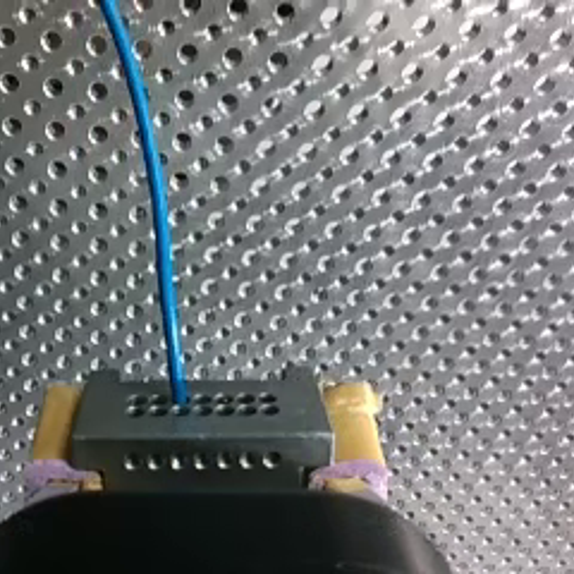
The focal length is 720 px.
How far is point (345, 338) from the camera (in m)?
0.41
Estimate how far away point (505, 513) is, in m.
0.48
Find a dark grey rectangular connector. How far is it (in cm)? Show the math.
Pixel: (240, 441)
Edge pixels: (75, 429), (328, 429)
Size in the image = 328 - 75 = 253 px
Actual size ≈ 4.0 cm
Depth = focal length · actual size / size in the image = 720 · 4.0 / 253 = 11.4 cm
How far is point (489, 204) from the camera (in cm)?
35.7
